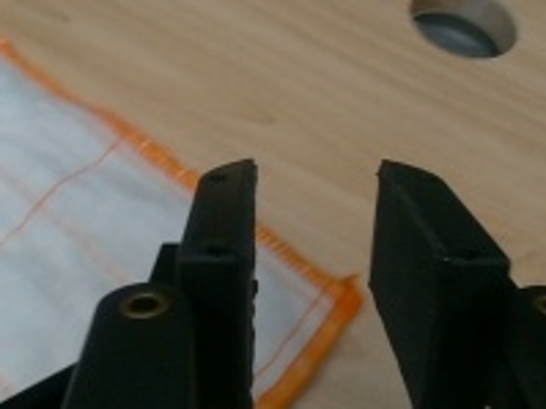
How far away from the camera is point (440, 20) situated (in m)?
0.287

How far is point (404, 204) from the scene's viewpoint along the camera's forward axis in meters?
0.086

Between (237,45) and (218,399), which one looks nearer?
(218,399)

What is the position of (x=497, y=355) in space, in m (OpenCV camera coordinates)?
(0.028, 0.019, 0.075)

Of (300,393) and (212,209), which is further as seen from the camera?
(300,393)

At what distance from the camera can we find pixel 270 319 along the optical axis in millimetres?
185

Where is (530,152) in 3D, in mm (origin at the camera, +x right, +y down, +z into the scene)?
(100, -20, 233)

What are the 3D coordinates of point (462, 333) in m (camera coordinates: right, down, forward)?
(0.024, 0.016, 0.076)

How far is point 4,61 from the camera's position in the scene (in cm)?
22.9

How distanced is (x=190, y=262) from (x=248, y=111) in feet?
0.525

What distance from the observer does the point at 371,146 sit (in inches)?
8.89

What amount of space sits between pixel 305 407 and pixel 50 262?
0.090 m

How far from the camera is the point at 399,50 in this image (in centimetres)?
25.6

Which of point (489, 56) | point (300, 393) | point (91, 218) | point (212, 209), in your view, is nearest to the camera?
point (212, 209)

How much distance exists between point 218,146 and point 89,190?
0.048 m

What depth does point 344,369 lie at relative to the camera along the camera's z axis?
0.591 feet

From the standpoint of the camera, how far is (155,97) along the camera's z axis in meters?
0.228

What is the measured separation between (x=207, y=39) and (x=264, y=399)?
147 millimetres

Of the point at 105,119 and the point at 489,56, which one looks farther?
the point at 489,56

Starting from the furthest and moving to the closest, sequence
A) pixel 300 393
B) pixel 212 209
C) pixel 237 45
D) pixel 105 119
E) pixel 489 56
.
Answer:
pixel 489 56 > pixel 237 45 > pixel 105 119 > pixel 300 393 > pixel 212 209

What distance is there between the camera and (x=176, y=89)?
0.758ft

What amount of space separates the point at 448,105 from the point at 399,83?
0.022m

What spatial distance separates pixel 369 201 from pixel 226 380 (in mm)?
142
